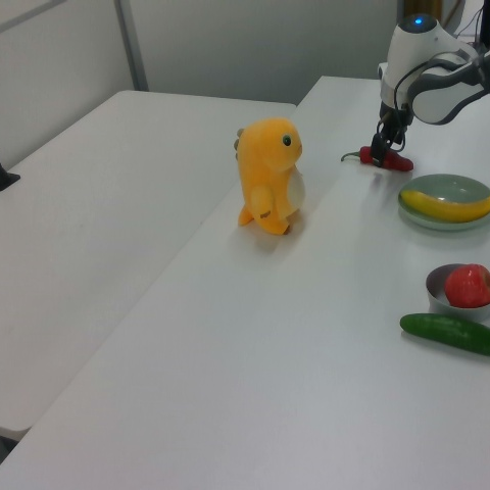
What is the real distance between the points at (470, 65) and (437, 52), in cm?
12.1
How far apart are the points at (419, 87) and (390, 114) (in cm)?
18.2
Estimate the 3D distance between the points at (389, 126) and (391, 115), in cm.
2.8
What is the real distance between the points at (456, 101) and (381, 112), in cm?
25.0
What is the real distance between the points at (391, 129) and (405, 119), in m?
0.04
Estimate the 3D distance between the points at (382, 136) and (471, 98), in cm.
26.6
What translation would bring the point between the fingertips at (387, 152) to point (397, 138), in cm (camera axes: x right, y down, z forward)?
2.6, -3.5, 1.2
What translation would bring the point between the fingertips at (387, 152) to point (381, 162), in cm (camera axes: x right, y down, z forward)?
-2.0, 2.9, -3.8
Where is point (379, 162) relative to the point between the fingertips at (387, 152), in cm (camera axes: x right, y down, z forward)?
-2.5, 2.9, -4.0
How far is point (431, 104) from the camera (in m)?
1.13
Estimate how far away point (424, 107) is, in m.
1.14
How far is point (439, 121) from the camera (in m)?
1.16
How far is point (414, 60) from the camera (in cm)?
119.0
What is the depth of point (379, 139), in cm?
134.2
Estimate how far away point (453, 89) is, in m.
1.10
